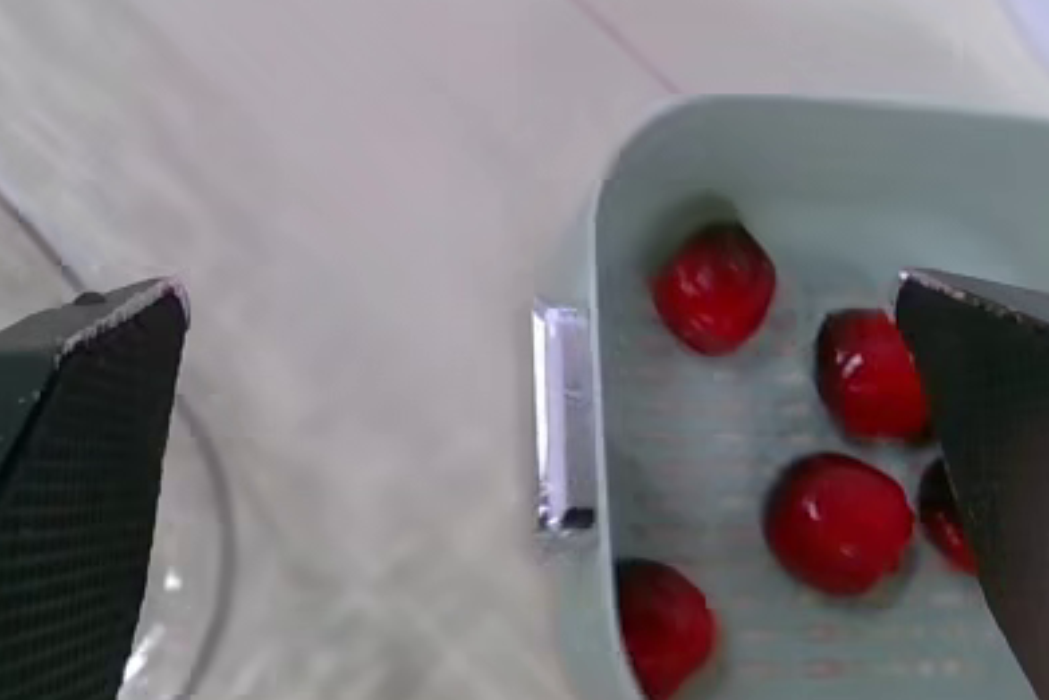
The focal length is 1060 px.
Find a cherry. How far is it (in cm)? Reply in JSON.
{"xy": [712, 290], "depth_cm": 25.6}
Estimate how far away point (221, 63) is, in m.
0.28
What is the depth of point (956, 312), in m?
0.09
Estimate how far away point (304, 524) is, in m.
0.24
